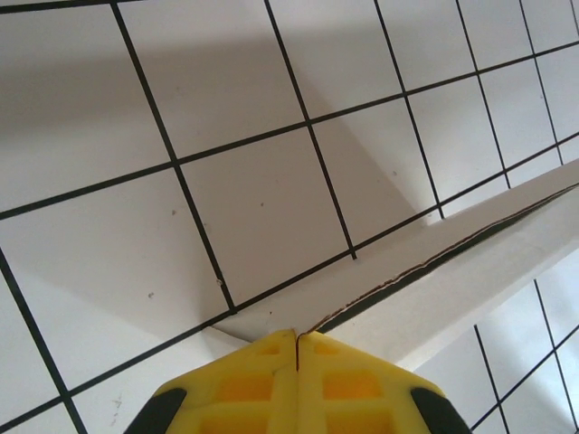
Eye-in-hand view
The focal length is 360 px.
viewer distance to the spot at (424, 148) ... 0.308 m
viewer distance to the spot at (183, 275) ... 0.218 m
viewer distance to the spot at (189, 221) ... 0.221 m
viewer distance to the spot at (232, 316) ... 0.230 m
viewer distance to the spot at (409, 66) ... 0.304 m
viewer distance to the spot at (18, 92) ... 0.186 m
